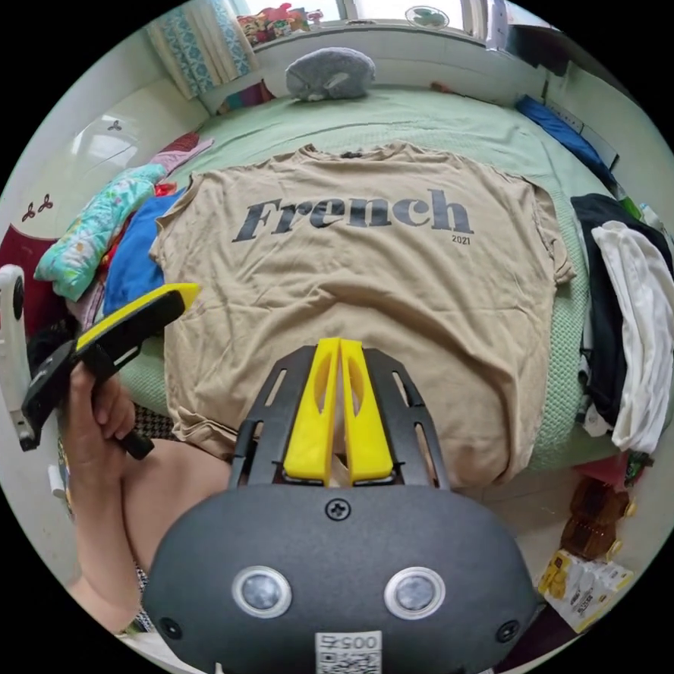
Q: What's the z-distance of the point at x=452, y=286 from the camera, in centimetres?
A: 21.3 centimetres
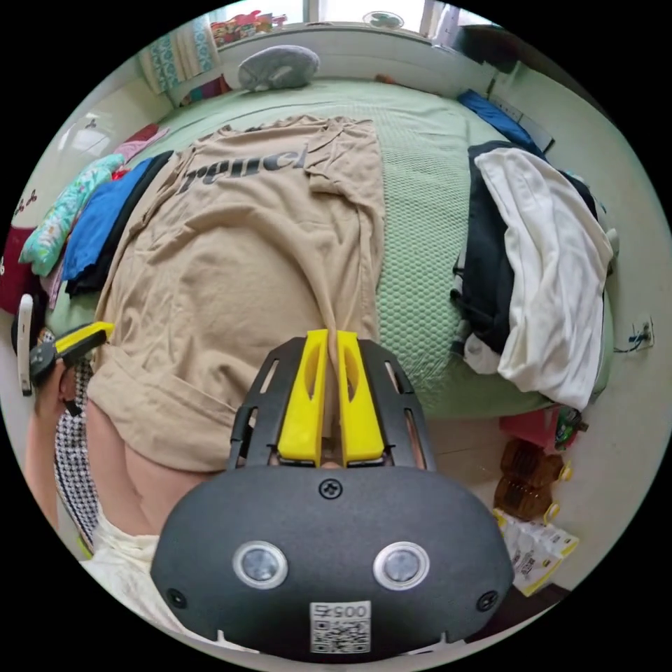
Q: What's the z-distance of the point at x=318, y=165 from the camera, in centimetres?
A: 20.8 centimetres
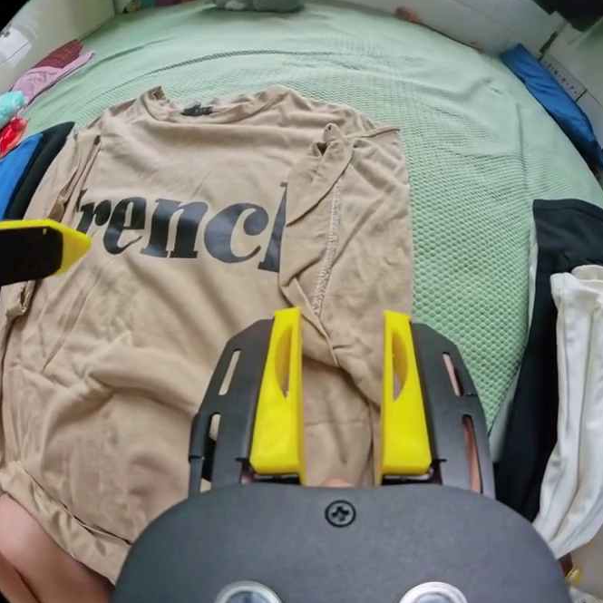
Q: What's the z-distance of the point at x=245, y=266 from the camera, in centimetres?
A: 20.4 centimetres
